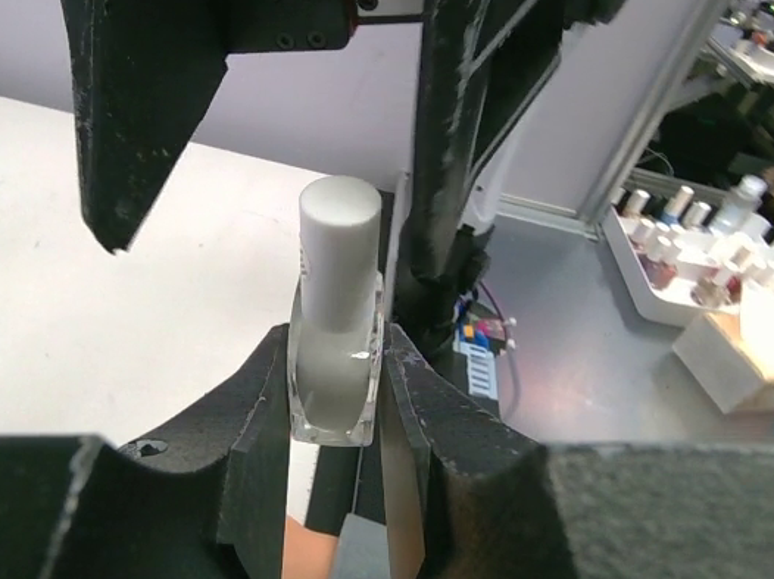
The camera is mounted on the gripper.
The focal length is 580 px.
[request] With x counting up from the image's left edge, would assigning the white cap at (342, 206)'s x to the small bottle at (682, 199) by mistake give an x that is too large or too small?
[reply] too small
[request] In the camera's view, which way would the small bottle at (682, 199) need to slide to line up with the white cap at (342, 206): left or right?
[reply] left
